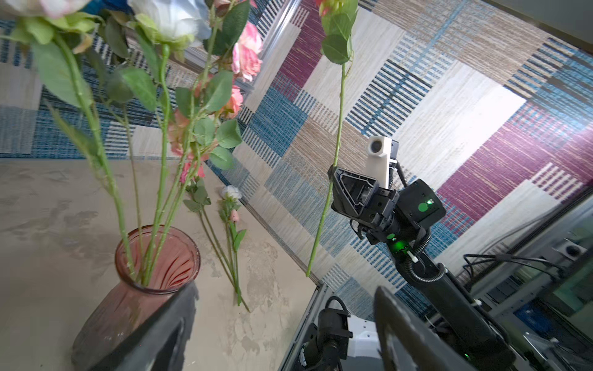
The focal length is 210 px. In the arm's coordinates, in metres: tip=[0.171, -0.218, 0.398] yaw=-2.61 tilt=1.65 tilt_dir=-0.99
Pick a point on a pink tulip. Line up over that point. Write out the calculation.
Pink tulip: at (248, 47)
Where the gripper would land: below the picture
Offset right in the picture: about -0.104 m
Offset up in the picture: about 0.211 m
Picture right, in the arm's axes = (cos(yaw), sin(yaw)) = (cos(-2.61), sin(-2.61)) = (-0.862, -0.507)
Picture up, in the arm's axes = (-sin(yaw), cos(yaw)) = (0.507, -0.862)
Move = offset right * picture right + offset up * picture up = -0.104 * (-0.862, -0.507) + 0.211 * (0.507, -0.862) = (0.197, -0.129) m
Target = tip + move = (0.171, -0.218) + (0.197, -0.129) = (0.368, -0.347) m
Distance to move = sqrt(0.197^2 + (-0.129)^2) = 0.235 m
Lined up to begin with (within 0.02 m)? 0.235 >= 0.02, so no
